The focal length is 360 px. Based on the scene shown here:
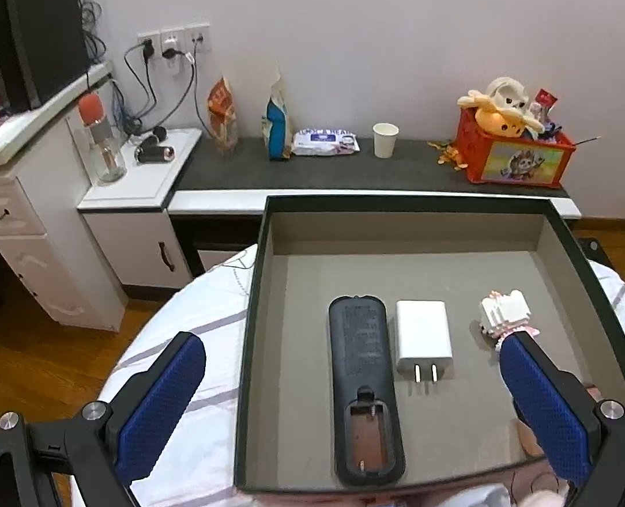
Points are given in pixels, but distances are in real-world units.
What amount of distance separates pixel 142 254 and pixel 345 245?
86.1 cm

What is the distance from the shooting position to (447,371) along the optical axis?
0.25 metres

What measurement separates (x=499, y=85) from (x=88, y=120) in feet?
3.55

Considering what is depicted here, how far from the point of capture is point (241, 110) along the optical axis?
105.1 centimetres

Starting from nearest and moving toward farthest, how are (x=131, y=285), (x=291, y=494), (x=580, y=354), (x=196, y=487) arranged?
1. (x=291, y=494)
2. (x=196, y=487)
3. (x=580, y=354)
4. (x=131, y=285)

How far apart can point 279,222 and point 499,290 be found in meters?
0.21

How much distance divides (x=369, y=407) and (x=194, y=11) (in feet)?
3.50

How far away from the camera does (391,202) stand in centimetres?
30.7

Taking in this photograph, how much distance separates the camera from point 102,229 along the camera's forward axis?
91.5 centimetres

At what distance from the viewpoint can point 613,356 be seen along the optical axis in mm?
197

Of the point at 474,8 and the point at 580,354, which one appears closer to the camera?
the point at 580,354

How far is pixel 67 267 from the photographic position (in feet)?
2.71

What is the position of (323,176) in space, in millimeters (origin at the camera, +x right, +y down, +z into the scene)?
(27, -209, 952)

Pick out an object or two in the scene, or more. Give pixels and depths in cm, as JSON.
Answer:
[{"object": "white plug charger", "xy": [423, 337], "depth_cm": 24.4}, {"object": "round cloth-covered bench", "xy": [202, 431], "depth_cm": 22.5}]

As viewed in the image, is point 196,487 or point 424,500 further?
point 196,487

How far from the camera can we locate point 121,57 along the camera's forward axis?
90.1 centimetres

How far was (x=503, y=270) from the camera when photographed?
0.31 m

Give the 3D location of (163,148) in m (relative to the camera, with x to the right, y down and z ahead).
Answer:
(-0.440, -0.295, 0.941)
